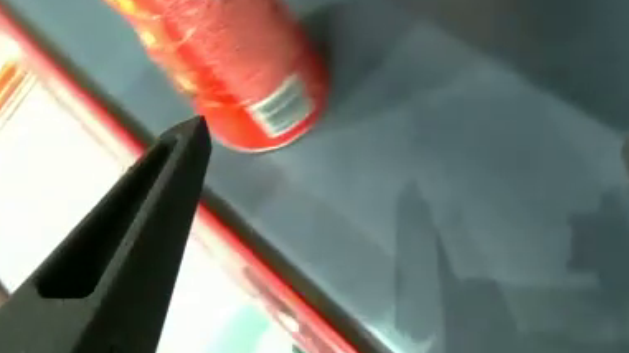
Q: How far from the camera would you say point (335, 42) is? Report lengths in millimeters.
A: Approximately 314 mm
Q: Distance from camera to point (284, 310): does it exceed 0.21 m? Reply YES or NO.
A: YES
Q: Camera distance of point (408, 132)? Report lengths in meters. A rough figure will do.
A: Approximately 0.28 m
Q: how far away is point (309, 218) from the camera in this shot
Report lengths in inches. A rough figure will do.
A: Approximately 11 in
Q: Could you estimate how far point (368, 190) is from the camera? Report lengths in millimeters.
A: Approximately 271 mm
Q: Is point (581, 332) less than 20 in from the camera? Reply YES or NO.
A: YES
